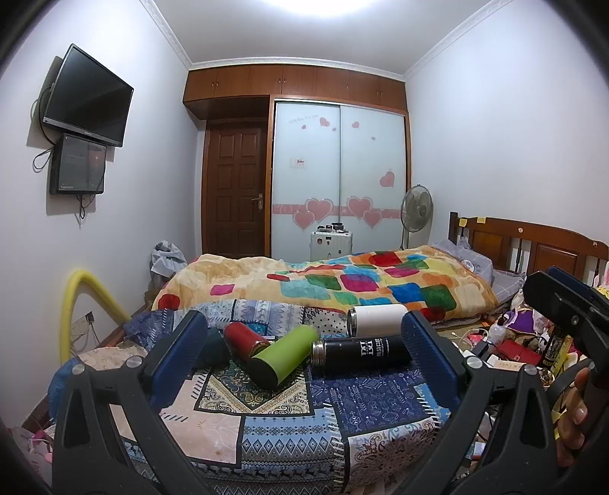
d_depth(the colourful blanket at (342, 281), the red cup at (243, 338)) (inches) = 22
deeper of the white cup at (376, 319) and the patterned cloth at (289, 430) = white cup
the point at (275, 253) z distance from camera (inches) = 92
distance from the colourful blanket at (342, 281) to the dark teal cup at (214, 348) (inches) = 27
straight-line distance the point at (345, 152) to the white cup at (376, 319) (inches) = 82
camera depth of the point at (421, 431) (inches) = 9
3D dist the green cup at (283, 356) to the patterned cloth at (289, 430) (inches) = 5
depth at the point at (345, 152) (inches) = 88
